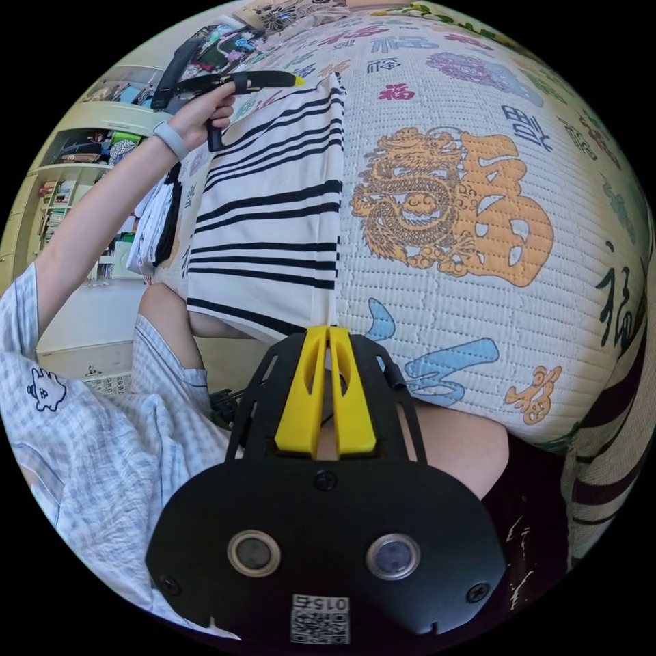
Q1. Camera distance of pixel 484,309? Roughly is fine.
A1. Roughly 14 centimeters.

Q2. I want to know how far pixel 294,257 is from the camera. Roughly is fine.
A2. Roughly 24 centimeters.

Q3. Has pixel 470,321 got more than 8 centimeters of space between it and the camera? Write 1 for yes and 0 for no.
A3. 1

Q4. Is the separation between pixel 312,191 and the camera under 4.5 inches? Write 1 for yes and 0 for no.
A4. 0

